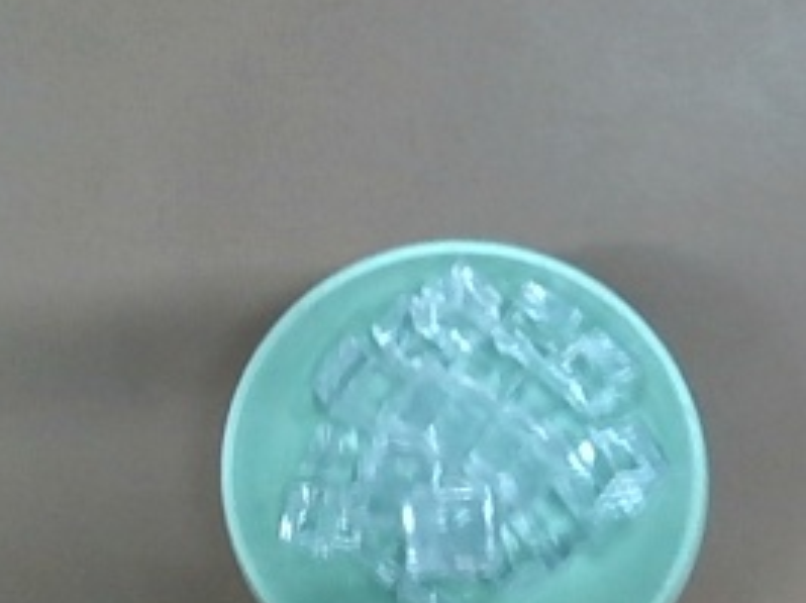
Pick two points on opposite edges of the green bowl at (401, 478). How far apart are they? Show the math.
True span ~ 13.3 cm
Edge pixels: (222, 478), (707, 478)
Span in the image = 707 - 222 = 485 px
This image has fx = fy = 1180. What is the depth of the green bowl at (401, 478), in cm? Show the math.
Depth = focal length * true span / span in the image = 1180 * 13.3 / 485 = 32.4 cm
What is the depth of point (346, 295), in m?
0.318
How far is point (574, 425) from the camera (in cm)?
34.3
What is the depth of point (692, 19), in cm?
34.7
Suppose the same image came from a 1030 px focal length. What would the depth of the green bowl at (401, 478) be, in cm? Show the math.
Depth = focal length * true span / span in the image = 1030 * 13.3 / 485 = 28.2 cm
